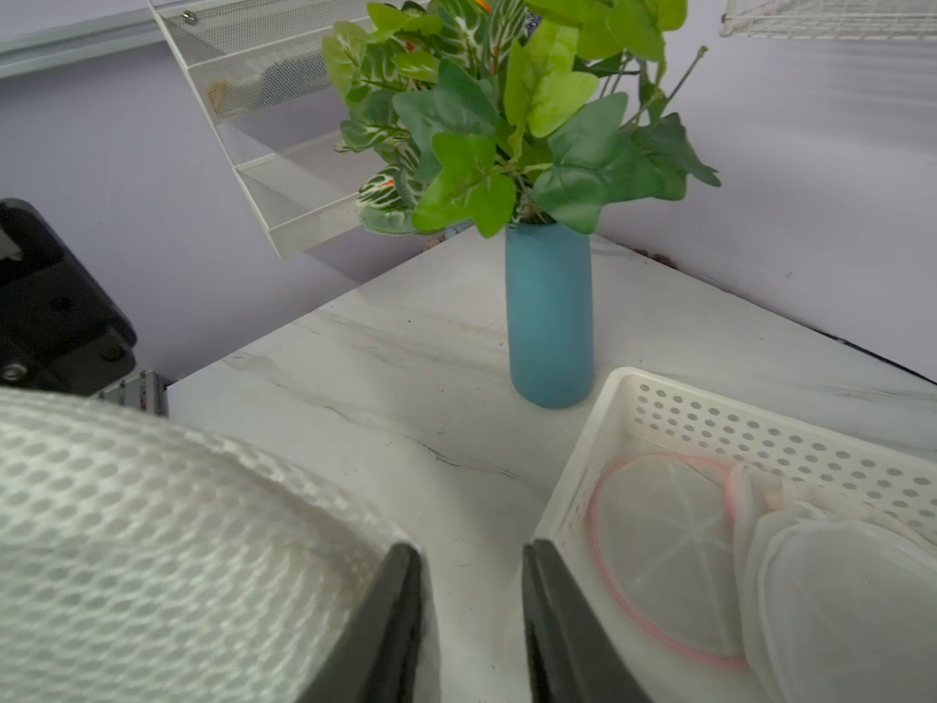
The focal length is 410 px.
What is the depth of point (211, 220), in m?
0.606
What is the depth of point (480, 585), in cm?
35.9
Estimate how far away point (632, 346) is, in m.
0.520
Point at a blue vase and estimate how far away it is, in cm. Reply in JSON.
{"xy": [546, 251], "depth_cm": 35.2}
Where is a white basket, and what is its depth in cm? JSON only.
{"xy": [917, 487], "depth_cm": 30.2}
